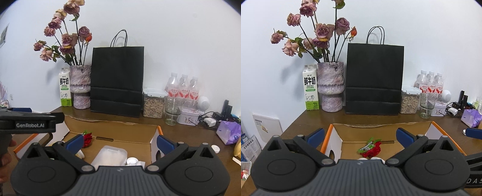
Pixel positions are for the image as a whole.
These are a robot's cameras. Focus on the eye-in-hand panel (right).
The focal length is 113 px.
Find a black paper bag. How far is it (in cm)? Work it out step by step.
Location: (374, 78)
Opposite edges: (346, 77), (402, 80)
Size in pixels = √((402 - 346)² + (80 - 77)²) = 56 px
True size ≈ 25.0 cm
Distance from the camera = focal length × true size / size in pixels = 113 × 25.0 / 56 = 50.4 cm
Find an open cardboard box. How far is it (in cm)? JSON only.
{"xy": [376, 128], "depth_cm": 31.7}
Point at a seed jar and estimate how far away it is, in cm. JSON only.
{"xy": [409, 101], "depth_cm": 51.2}
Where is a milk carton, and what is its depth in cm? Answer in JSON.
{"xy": [310, 90], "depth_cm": 52.1}
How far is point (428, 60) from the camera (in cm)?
53.8
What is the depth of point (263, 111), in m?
0.695
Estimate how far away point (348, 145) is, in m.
0.318
